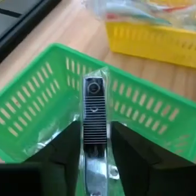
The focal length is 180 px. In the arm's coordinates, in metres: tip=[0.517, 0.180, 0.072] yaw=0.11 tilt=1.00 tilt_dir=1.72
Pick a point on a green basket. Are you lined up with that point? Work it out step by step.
Green basket: at (30, 117)
Spot straight below the gripper: (96, 130)
Offset right in the image: about -0.066 m
Offset up in the image: about 0.046 m
Image right, in the arm's axes = (cos(yaw), sin(yaw)) = (cos(0.11), sin(0.11)) = (0.994, 0.110)
Image up, in the arm's axes = (-sin(yaw), cos(yaw)) = (-0.110, 0.994)
Move = offset right * image right + offset up * image up = -0.066 * (0.994, 0.110) + 0.046 * (-0.110, 0.994) = (-0.071, 0.038) m
New position = tip + move = (0.517, 0.180) + (-0.071, 0.038) = (0.446, 0.218) m
Distance to move = sqrt((-0.071)^2 + 0.038^2) = 0.081 m
Lined up (within 0.02 m)? 0.081 >= 0.02, so no
